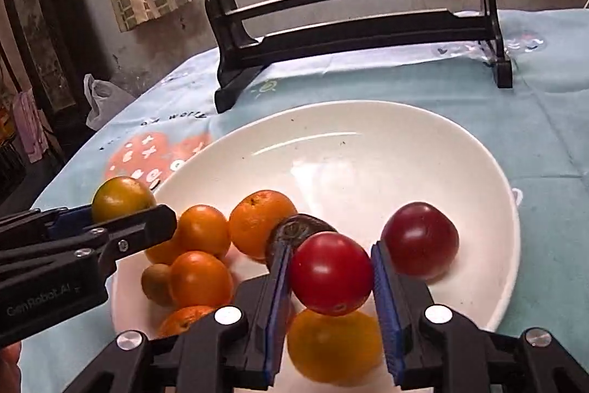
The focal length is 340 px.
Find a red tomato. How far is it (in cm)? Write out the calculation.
Location: (332, 273)
Edges: (313, 311), (350, 238)
Size in the image = √((350 - 313)² + (311 - 238)²) = 82 px
Physical size ≈ 2.8 cm
Depth = focal length × physical size / size in the image = 340 × 2.8 / 82 = 11.6 cm
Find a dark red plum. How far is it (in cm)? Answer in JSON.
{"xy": [420, 240], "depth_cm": 15.1}
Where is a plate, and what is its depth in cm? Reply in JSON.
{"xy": [393, 138], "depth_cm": 25.5}
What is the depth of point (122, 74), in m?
1.335
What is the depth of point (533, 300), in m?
0.145
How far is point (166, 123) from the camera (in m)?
0.410
